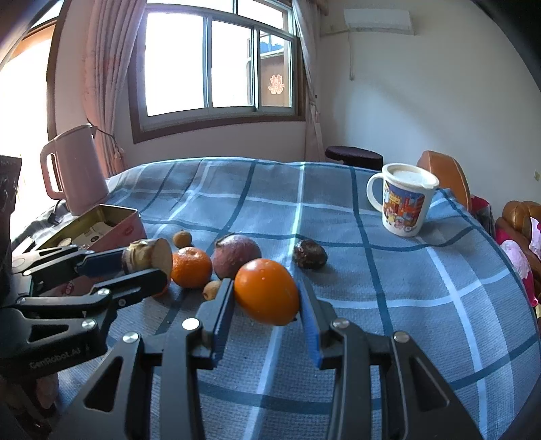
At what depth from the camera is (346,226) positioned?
0.31 m

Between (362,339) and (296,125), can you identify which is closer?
(362,339)

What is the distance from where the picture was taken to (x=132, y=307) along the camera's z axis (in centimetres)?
17.5

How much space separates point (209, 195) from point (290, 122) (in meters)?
2.00

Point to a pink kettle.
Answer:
(76, 169)

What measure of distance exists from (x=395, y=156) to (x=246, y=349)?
247.8 centimetres

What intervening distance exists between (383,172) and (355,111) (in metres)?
2.32

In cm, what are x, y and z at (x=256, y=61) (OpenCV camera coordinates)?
(-7.2, -154.0, 141.1)

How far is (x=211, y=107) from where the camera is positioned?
1.35 meters

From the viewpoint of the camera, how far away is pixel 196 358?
2.50 inches

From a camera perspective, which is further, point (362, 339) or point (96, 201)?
point (96, 201)

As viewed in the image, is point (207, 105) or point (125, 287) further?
point (207, 105)

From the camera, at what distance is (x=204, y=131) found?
1.35 meters

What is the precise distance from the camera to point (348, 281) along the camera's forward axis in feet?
0.69

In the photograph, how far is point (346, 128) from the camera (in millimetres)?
2149

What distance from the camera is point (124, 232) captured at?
0.24 meters

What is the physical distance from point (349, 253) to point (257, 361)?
0.18 metres

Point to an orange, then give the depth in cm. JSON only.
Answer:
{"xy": [266, 291], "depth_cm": 10.2}

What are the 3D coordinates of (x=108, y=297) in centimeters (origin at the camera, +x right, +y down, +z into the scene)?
(-8.5, 3.6, 8.6)
